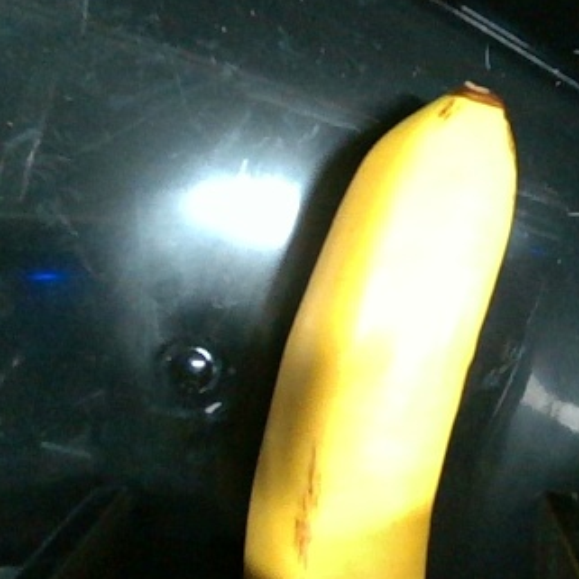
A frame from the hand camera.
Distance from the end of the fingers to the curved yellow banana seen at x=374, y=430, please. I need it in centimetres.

I estimate 4 centimetres.

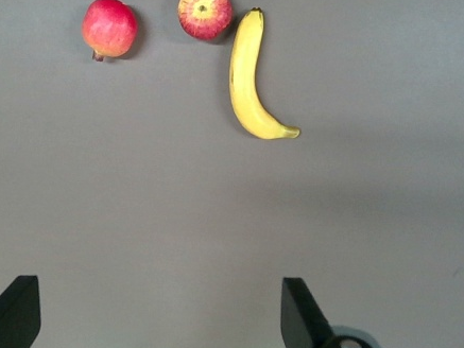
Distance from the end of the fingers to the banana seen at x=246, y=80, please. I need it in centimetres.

I estimate 44 centimetres.

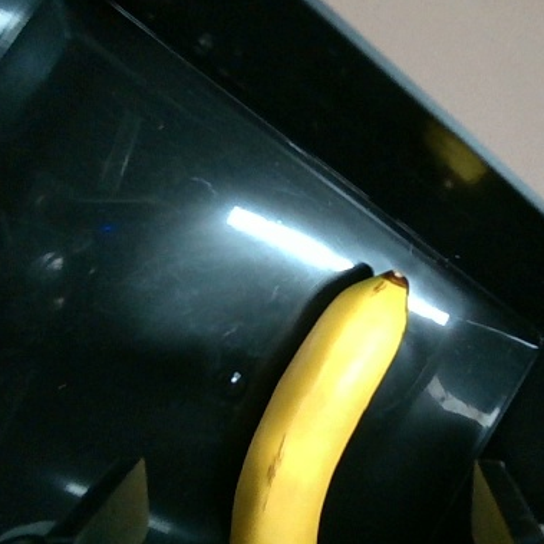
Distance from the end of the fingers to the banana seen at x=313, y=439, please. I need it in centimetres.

I estimate 7 centimetres.

